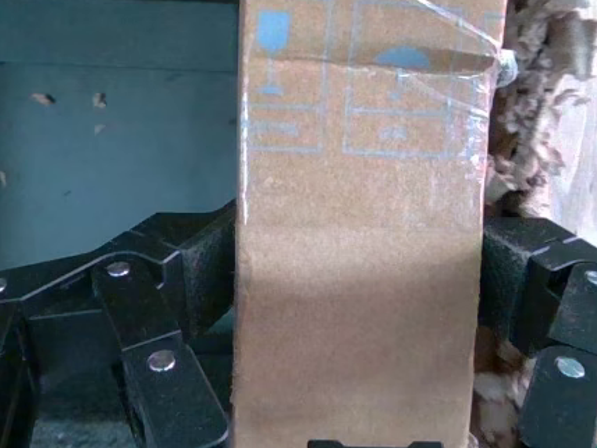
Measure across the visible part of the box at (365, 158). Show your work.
Physical size ~ 5.1 cm
Endpoints: (239, 155), (485, 161)
Apparent size = sqrt((485 - 239)**2 + (161 - 155)**2) = 246 px
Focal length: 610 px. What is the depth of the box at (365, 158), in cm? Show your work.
Depth = focal length * physical size / apparent size = 610 * 5.1 / 246 = 12.6 cm
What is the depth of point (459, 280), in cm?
12.9
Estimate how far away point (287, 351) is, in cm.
12.8
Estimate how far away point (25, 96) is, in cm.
38.5
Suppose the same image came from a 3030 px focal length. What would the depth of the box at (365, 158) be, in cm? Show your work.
Depth = focal length * physical size / apparent size = 3030 * 5.1 / 246 = 62.8 cm
